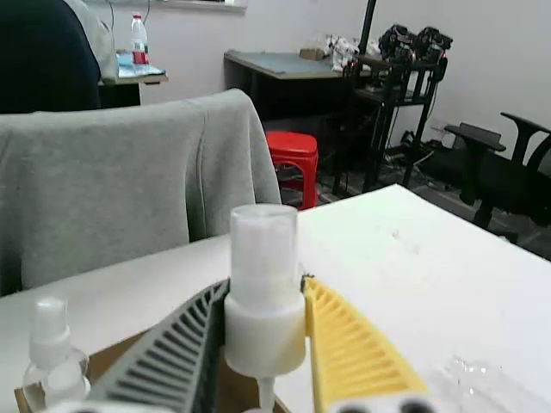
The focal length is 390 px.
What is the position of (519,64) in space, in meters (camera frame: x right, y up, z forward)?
(1.324, 0.784, 2.121)

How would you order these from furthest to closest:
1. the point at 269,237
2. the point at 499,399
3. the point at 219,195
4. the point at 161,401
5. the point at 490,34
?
the point at 490,34
the point at 219,195
the point at 499,399
the point at 269,237
the point at 161,401

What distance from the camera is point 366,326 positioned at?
0.10m

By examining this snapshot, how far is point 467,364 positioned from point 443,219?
350mm

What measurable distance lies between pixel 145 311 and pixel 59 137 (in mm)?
237

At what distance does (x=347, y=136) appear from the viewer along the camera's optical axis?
2331 millimetres

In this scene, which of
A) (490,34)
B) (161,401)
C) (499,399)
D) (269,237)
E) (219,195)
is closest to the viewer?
(161,401)

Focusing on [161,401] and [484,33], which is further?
[484,33]

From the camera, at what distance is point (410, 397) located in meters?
0.08

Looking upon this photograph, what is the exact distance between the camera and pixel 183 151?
0.56 meters

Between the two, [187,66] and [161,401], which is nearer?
[161,401]

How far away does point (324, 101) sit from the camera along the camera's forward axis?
8.312ft

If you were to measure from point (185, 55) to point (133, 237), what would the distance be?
6.192 ft

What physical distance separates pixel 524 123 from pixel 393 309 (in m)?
1.56

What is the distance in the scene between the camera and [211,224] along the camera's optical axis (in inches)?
25.66

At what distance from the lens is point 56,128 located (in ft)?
1.53

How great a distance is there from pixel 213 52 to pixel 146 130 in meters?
1.93

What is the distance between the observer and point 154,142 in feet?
1.74

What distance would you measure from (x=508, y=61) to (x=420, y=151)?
705 mm

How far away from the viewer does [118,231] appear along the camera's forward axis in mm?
553

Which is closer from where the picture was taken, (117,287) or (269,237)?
(269,237)

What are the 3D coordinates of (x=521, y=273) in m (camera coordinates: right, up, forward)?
(0.403, -0.108, 0.642)

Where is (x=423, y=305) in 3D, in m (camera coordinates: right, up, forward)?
(0.202, -0.135, 0.540)
